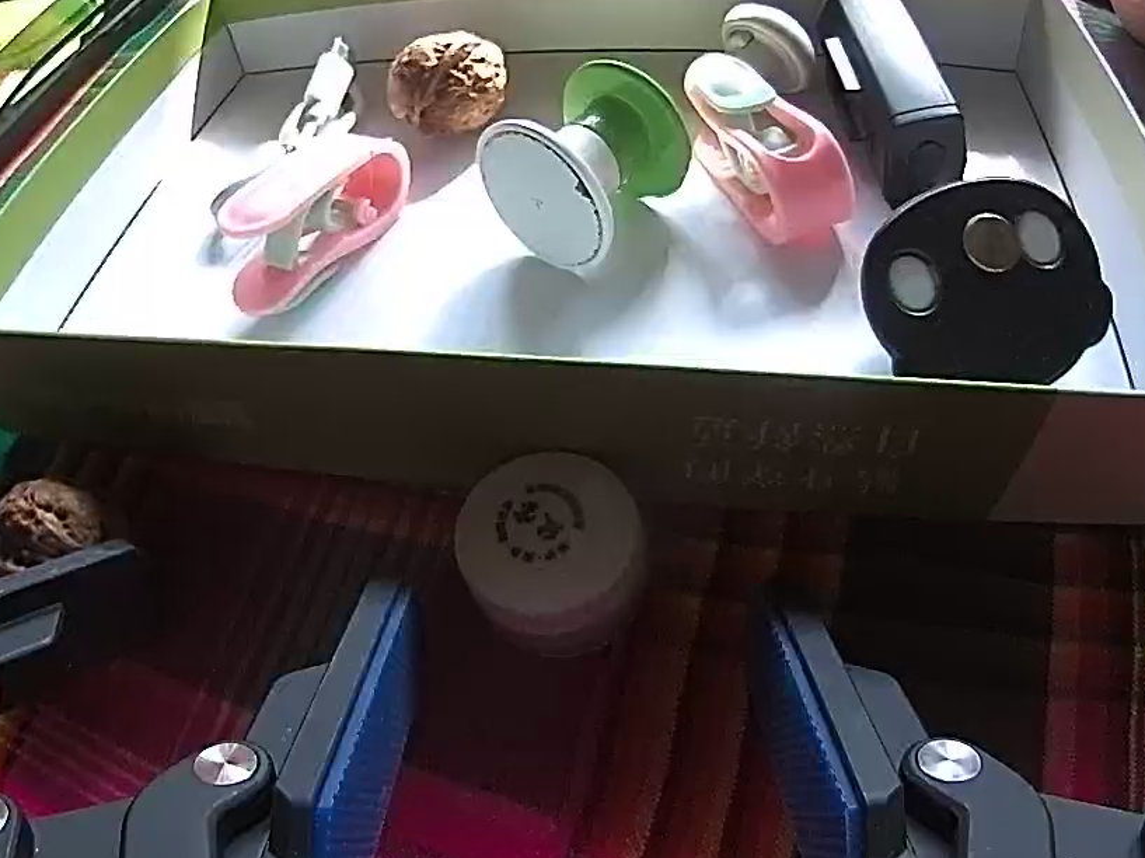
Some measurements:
1. Ignore everything else; how wide is the small round white-lidded jar?
0.028 m.
2. The small round white-lidded jar is how far from the camera?
0.119 m.
